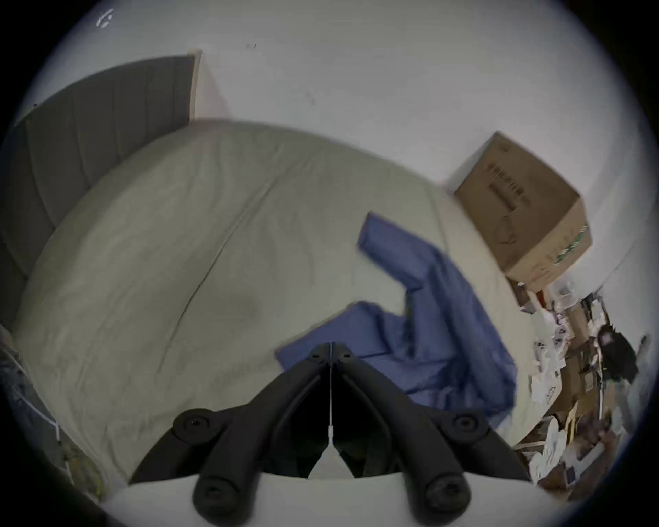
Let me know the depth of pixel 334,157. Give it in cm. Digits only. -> 63.5
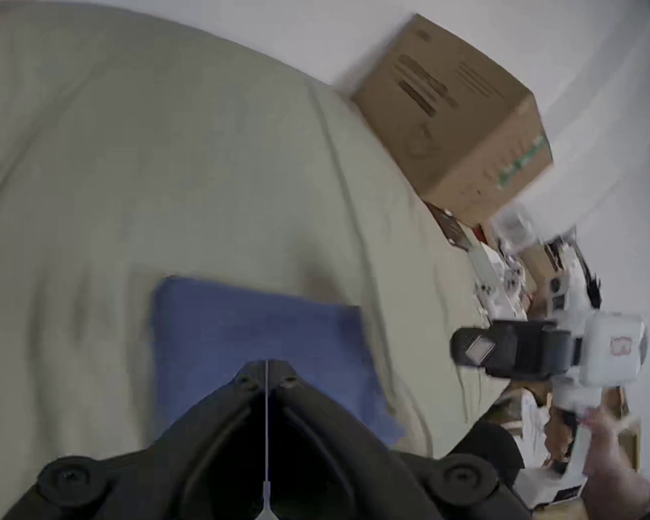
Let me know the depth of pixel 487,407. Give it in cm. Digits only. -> 49.4
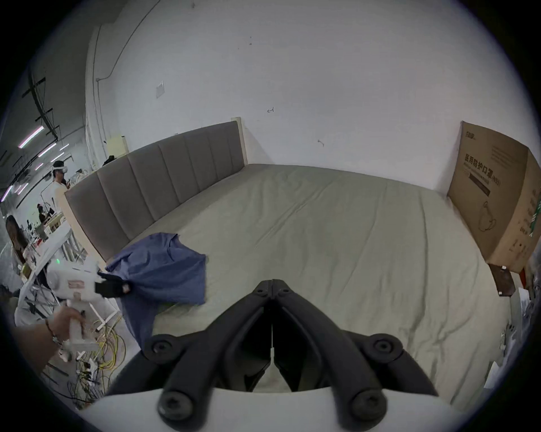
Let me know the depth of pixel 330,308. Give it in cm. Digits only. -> 28.8
